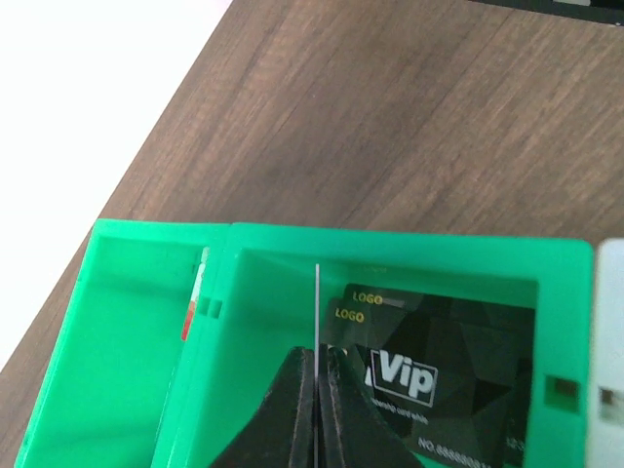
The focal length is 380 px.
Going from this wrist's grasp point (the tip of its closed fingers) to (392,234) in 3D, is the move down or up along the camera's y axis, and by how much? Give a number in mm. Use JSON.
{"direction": "up", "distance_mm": 34}

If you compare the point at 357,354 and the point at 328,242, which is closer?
the point at 328,242

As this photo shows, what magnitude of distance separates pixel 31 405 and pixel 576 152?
0.482 m

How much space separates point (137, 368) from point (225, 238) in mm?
142

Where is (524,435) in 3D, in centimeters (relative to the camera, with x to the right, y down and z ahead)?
(7.5, 7.0, 13.1)

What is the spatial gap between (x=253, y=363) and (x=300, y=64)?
223mm

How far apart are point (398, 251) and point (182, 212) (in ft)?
0.800

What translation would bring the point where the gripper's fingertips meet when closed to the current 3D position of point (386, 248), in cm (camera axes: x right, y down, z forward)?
(2.1, -3.0, 1.9)

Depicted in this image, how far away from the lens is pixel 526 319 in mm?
140

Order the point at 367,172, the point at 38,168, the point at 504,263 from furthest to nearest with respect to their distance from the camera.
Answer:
1. the point at 38,168
2. the point at 367,172
3. the point at 504,263

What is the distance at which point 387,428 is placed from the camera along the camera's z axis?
0.059 metres

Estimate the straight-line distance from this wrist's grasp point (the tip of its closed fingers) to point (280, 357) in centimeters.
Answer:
7.6

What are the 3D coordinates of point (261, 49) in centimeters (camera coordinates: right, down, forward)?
(-4.1, -15.6, 32.0)

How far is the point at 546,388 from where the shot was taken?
0.083 metres

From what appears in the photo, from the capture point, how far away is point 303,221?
0.784 ft

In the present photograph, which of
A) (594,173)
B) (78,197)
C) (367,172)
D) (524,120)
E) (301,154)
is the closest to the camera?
(594,173)

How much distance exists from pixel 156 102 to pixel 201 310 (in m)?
0.305

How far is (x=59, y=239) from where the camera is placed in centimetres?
39.4

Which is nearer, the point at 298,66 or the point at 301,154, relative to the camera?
the point at 301,154

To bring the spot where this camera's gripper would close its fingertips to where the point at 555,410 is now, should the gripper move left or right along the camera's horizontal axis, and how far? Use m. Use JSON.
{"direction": "right", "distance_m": 0.051}

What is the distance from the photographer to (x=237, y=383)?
0.485 ft

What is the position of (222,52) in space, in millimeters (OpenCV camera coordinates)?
(-82, -170, 354)

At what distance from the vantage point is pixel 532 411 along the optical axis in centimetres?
8.3

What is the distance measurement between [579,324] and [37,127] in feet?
1.329

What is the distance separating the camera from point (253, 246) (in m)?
0.145

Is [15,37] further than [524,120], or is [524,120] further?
[15,37]

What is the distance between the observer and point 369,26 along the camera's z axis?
25.6 cm
